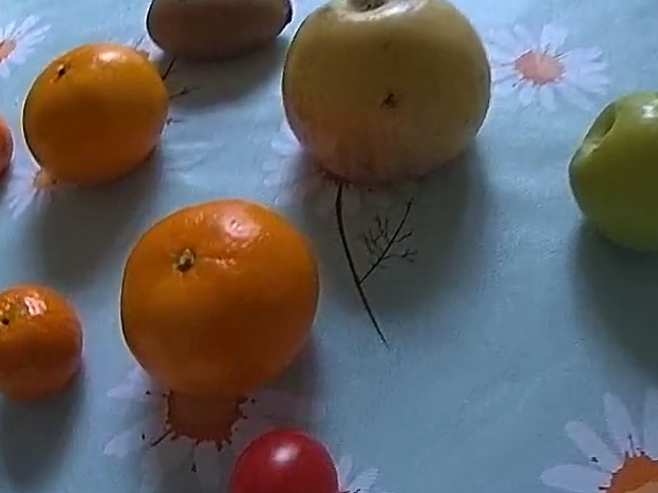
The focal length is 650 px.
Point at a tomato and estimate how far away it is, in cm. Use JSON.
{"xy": [283, 486], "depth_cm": 15.5}
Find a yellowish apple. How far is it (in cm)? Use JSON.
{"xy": [389, 76], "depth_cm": 18.8}
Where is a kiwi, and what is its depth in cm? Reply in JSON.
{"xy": [219, 8], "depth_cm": 24.6}
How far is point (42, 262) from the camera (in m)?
0.22
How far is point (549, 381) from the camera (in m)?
0.19
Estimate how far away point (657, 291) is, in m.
0.21
